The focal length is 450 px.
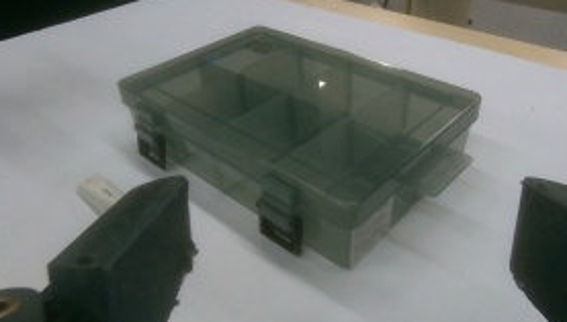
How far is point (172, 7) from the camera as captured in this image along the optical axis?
572 millimetres

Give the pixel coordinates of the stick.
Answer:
(97, 193)

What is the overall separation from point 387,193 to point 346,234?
0.03 meters

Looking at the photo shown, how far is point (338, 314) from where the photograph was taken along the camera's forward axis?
0.663 feet

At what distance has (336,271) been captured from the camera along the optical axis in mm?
222

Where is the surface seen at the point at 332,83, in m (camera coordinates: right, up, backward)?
(0.036, 0.056, -0.319)

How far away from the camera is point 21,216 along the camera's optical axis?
0.27m

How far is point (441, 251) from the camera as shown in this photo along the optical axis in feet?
0.75

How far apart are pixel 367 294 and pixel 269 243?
60 mm

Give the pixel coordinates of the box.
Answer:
[306,136]

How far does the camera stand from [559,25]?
2.18 m

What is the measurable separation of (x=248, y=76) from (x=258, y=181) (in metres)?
0.12

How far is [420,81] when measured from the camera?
0.930ft

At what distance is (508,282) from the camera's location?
0.687 feet

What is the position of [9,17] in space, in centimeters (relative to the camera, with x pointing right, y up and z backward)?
(-53.6, 28.0, -91.1)

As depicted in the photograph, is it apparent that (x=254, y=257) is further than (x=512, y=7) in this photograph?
No

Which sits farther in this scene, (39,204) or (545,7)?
(545,7)

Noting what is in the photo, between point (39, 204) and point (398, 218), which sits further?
point (39, 204)

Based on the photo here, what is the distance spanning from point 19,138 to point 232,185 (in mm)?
191
